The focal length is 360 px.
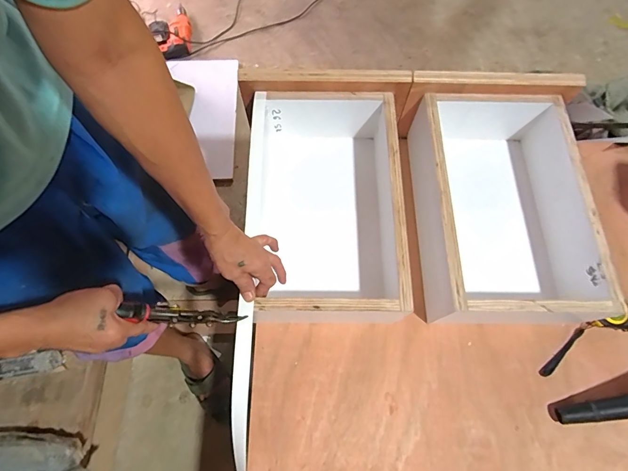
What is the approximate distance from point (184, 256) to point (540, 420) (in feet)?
2.555

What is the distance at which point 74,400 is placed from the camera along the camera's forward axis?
2.655 feet

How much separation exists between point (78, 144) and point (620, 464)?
2.993 feet

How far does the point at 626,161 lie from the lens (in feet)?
2.510

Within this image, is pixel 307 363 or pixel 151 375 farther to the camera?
pixel 151 375

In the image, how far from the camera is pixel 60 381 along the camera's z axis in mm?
822

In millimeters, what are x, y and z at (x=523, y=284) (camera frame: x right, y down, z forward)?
(398, 93, 683)

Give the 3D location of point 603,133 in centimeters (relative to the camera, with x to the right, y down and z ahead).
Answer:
(77.8, -27.3, 96.6)

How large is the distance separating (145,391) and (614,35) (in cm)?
225.1

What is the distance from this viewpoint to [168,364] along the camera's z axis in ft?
3.454

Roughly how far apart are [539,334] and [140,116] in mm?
702

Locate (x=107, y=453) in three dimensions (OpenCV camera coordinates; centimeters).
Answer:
(-53.0, 55.8, 92.1)

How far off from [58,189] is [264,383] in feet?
1.413

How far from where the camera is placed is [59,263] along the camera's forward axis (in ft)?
1.526

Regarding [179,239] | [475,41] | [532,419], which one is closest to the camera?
[532,419]

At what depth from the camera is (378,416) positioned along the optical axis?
60.4 centimetres

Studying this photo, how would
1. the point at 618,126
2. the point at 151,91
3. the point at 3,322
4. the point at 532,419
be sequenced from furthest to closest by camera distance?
the point at 618,126 > the point at 532,419 > the point at 3,322 > the point at 151,91

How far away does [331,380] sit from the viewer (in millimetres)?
631

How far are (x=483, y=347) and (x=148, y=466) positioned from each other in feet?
3.018

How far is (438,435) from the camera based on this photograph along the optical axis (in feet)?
1.953

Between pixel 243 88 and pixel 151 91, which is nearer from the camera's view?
pixel 151 91

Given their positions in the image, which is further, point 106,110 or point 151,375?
point 151,375

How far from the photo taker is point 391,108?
2.194ft
